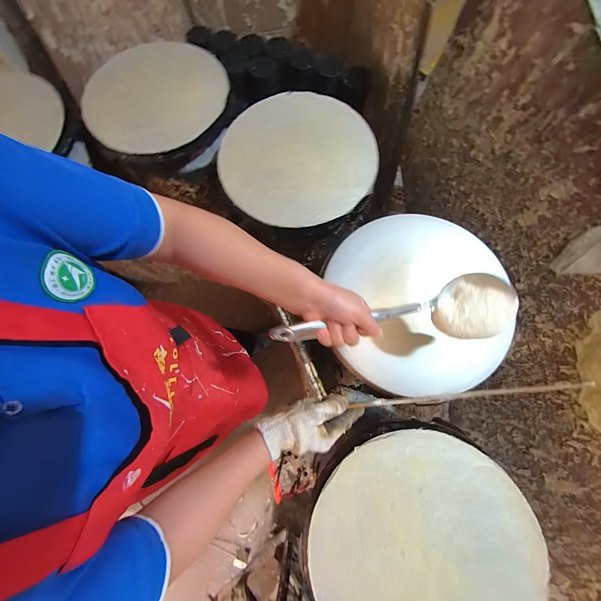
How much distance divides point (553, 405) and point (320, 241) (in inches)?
26.61

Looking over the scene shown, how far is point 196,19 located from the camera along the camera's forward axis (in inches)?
43.81

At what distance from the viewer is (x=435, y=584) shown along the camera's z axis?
1.372 feet

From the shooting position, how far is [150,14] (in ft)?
3.267

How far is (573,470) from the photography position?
21.64 inches

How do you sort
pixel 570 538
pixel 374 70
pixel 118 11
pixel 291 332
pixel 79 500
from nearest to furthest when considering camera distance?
pixel 79 500, pixel 291 332, pixel 570 538, pixel 374 70, pixel 118 11

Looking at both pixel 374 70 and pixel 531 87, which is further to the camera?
pixel 374 70

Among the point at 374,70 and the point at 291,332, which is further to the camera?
the point at 374,70

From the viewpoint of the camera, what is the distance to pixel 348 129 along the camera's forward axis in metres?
0.614

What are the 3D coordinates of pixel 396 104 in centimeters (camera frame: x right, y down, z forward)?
(36.8, -75.2, 98.5)

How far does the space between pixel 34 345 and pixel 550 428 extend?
3.030 feet

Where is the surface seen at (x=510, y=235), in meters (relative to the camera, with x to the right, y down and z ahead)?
(0.582, -0.182, 0.712)

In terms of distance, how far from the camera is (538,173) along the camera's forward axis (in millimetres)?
637

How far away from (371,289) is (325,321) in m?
0.261

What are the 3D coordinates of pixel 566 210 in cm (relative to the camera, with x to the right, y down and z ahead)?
(58.9, -19.9, 56.7)

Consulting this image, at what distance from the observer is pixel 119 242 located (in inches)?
10.45

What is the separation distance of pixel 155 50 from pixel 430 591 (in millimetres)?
1386

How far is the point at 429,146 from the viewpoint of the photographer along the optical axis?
119.3 centimetres

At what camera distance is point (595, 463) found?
512mm

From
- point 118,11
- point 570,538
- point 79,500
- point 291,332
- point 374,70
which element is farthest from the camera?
point 118,11

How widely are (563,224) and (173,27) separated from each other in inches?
58.81

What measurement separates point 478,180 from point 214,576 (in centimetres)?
192.3

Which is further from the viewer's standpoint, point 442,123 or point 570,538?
point 442,123
